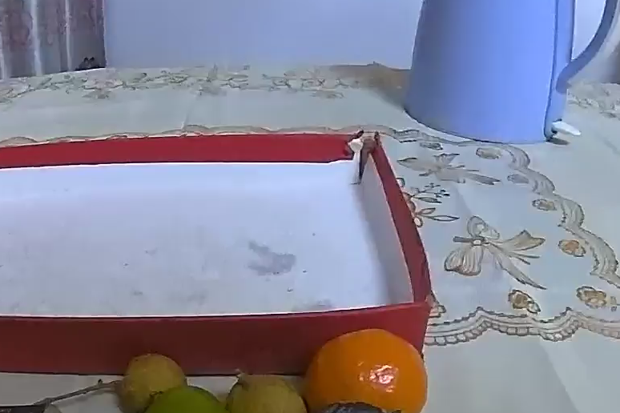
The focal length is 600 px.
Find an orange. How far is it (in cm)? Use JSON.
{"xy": [371, 365], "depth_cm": 20.0}
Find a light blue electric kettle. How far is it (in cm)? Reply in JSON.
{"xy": [491, 68], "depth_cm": 48.7}
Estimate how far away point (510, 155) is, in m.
0.486
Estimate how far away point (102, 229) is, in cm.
32.9
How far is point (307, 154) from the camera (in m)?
0.387
